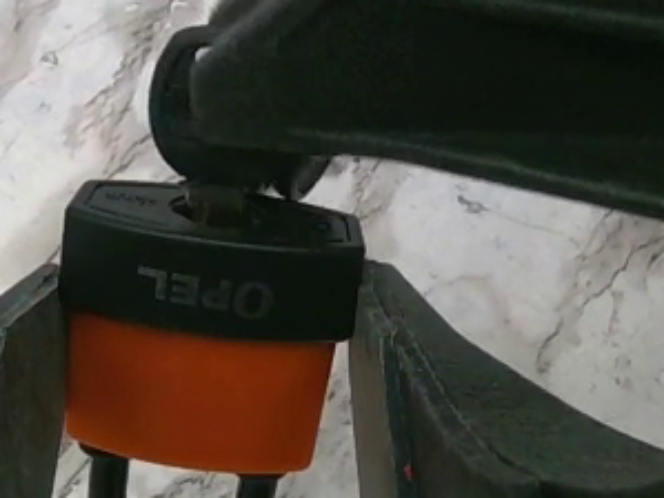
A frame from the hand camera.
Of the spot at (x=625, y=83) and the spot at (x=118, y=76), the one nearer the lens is the spot at (x=625, y=83).
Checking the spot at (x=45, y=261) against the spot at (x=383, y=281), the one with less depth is the spot at (x=383, y=281).
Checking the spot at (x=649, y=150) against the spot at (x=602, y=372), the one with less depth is the spot at (x=649, y=150).
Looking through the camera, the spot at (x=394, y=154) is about 11.7 cm away.
